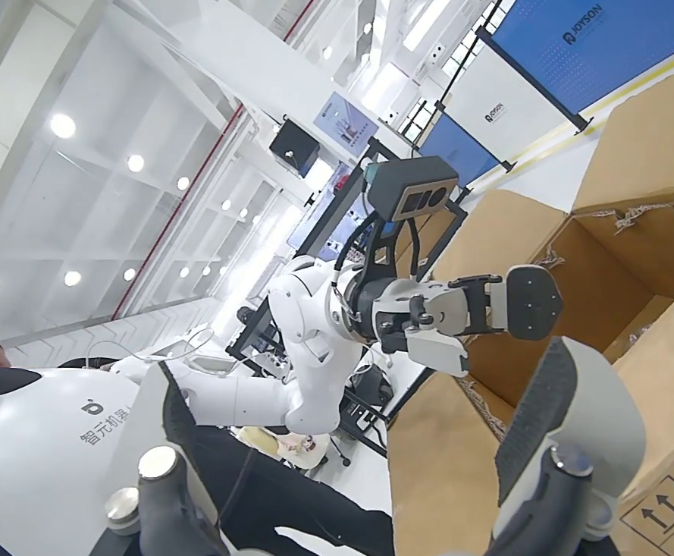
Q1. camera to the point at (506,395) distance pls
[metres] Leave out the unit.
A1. 0.460

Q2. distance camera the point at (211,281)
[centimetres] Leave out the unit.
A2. 674.4

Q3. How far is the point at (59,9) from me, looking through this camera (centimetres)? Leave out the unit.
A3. 363.7

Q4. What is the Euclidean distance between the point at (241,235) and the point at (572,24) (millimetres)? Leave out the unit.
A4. 5422

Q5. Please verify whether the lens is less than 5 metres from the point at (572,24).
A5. Yes

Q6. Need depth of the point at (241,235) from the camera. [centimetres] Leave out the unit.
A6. 664.0

